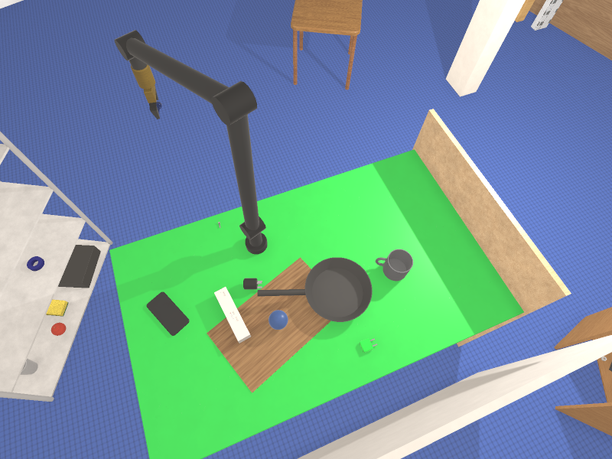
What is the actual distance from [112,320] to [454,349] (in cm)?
176.3

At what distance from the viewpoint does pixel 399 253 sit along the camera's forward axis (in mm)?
1401

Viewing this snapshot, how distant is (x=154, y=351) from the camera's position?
4.191ft

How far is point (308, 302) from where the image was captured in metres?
1.318

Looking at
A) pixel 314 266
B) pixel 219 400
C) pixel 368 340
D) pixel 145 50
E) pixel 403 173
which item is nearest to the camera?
pixel 145 50

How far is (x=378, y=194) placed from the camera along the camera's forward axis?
1.584 m

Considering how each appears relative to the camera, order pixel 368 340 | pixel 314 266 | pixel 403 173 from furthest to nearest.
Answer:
pixel 403 173, pixel 314 266, pixel 368 340

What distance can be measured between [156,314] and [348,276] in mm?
699

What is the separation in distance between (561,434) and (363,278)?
130.4 cm

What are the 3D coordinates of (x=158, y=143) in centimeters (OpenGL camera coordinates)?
(-97.0, 56.7, -248.9)

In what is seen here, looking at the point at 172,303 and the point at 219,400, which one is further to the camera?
the point at 172,303

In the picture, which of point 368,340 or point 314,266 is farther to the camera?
point 314,266

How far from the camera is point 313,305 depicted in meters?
1.329

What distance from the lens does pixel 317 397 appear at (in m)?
1.223

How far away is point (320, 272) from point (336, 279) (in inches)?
2.44

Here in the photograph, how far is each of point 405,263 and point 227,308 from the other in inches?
26.52

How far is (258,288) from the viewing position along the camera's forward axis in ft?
4.494

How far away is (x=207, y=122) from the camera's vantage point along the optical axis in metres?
2.579

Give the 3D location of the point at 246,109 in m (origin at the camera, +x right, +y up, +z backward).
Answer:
(-0.120, 0.243, -0.768)

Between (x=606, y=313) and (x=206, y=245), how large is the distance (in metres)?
1.899

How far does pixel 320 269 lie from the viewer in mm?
1404

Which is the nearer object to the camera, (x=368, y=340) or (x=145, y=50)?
(x=145, y=50)

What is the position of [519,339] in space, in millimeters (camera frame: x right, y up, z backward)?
(1103, -568, -1957)
